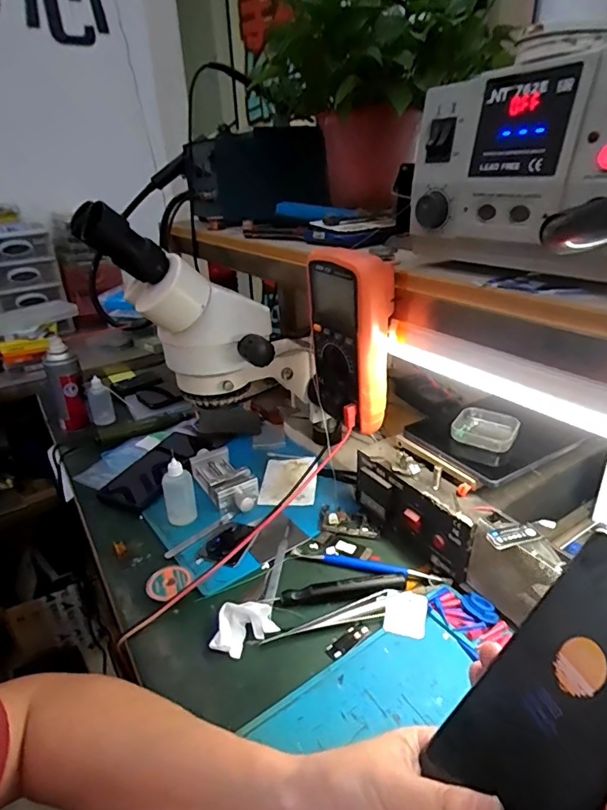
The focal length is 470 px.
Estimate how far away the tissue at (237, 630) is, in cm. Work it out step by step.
Edges: (217, 630), (279, 630)
True size: about 5.7 cm
Apparent size = 279 - 217 = 62 px
Depth = focal length * true size / apparent size = 470 * 5.7 / 62 = 43.2 cm
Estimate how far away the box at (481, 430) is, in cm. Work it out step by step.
Edges: (452, 421), (516, 439)
True size: about 7.4 cm
Apparent size = sqrt((516 - 452)^2 + (439 - 421)^2) = 66 px
Depth = focal length * true size / apparent size = 470 * 7.4 / 66 = 52.7 cm
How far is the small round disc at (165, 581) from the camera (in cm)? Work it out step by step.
Edges: (148, 597), (184, 568)
True size: about 4.8 cm
Apparent size = sqrt((184 - 148)^2 + (597 - 568)^2) = 46 px
Depth = focal length * true size / apparent size = 470 * 4.8 / 46 = 49.0 cm
